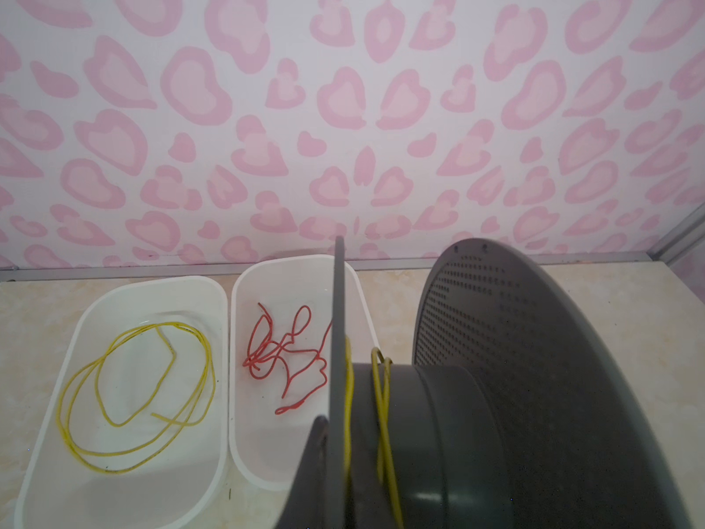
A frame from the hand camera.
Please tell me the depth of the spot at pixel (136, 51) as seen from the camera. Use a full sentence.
The distance between the lens and the spot at pixel (136, 51) is 27.7 centimeters.

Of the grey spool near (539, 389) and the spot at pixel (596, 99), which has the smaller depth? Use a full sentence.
In this photo, of the grey spool near (539, 389) and the spot at pixel (596, 99), the one closer to the camera is the grey spool near (539, 389).

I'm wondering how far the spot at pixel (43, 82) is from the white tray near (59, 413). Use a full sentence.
The spot at pixel (43, 82) lies at a distance from the white tray near (59, 413) of about 30.6 centimeters.

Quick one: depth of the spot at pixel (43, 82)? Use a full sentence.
In this image, the depth of the spot at pixel (43, 82) is roughly 28.0 centimeters.

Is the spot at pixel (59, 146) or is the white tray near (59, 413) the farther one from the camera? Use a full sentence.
Measured from the camera, the farther of the spot at pixel (59, 146) and the white tray near (59, 413) is the spot at pixel (59, 146).

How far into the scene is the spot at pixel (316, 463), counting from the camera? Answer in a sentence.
The distance from the camera to the spot at pixel (316, 463) comes out to 7.2 centimeters.

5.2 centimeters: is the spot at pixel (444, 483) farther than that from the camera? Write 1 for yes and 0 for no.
1

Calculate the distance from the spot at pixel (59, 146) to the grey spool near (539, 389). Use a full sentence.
Taking depth into account, the spot at pixel (59, 146) and the grey spool near (539, 389) are 48.9 centimeters apart.

